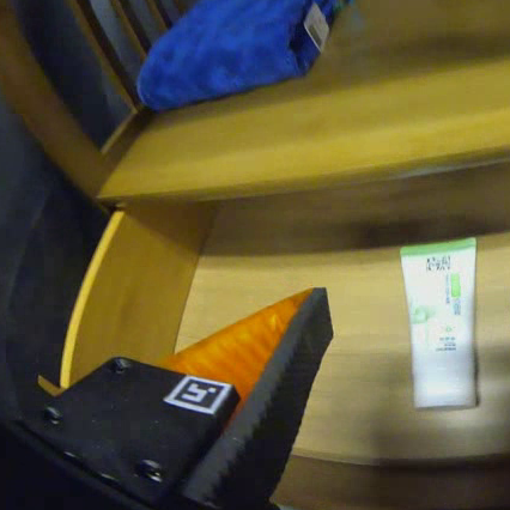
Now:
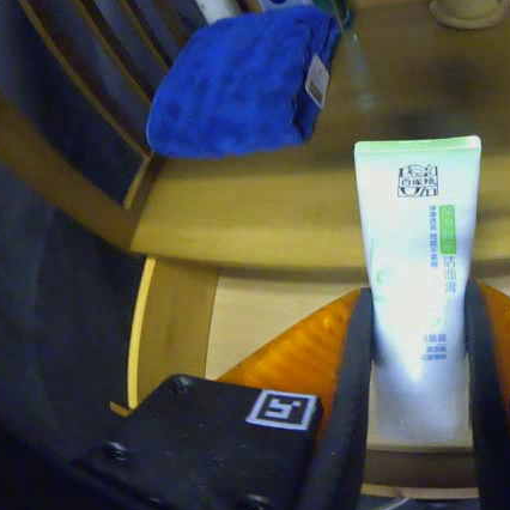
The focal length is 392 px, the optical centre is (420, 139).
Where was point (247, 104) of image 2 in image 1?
[243, 35]
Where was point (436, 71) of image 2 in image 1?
[437, 17]
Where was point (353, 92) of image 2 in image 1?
[354, 40]
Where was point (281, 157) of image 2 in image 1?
[277, 89]
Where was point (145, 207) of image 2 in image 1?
[125, 155]
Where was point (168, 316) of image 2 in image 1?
[131, 280]
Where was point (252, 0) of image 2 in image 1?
out of view
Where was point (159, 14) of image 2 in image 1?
out of view
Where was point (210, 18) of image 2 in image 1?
out of view
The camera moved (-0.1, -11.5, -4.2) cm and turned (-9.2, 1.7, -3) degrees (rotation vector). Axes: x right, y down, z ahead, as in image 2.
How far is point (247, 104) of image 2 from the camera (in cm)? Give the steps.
Same point in image 1: (243, 35)
Lens distortion: too large to triangulate
Estimated depth ≈ 30.4 cm
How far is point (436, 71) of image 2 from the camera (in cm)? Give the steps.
Same point in image 1: (437, 17)
Lens distortion: too large to triangulate
Estimated depth ≈ 38.2 cm
